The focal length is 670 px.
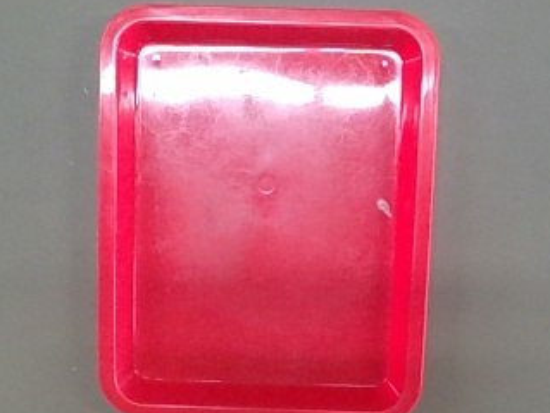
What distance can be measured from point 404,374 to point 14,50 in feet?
1.375

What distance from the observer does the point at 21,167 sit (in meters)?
0.564

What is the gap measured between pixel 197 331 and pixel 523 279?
28.1 cm

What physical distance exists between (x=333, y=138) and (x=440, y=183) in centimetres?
9.7

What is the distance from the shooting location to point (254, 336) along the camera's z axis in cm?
56.9

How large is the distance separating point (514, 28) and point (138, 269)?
371mm

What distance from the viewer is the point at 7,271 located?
0.570 metres

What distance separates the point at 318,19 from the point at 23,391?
15.84 inches

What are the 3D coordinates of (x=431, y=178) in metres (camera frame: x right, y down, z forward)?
(0.125, -0.022, 0.532)

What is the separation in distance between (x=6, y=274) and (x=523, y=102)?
46.0 centimetres

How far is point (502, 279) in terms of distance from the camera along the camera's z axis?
22.20 inches

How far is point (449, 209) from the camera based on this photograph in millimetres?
560

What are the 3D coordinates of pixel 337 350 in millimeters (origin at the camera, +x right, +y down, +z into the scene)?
(53, 123, 568)

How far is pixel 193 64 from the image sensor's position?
55.3 cm

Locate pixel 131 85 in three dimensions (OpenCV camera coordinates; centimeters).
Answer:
(-11.7, -9.9, 54.8)

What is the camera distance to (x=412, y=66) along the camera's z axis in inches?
21.11

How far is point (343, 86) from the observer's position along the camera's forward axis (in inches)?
21.75

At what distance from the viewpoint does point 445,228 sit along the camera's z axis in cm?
56.1
